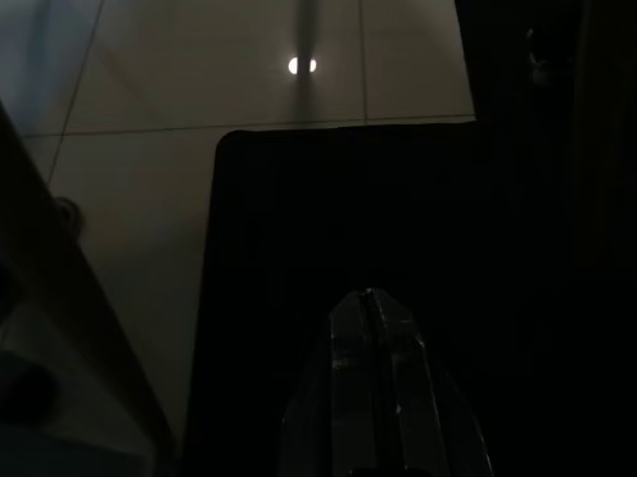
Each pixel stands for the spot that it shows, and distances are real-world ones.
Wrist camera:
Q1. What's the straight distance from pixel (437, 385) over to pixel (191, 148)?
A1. Close to 872 millimeters.

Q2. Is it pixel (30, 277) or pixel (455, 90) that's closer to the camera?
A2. Should be pixel (30, 277).

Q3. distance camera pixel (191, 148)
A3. It's roughly 897 millimeters from the lens.

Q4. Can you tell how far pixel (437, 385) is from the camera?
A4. Depth: 78 millimeters.

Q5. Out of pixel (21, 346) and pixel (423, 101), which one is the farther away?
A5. Farther: pixel (423, 101)

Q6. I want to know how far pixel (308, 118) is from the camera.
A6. It's 906 millimeters away.

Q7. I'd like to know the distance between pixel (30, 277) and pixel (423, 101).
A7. I get 717 millimeters.

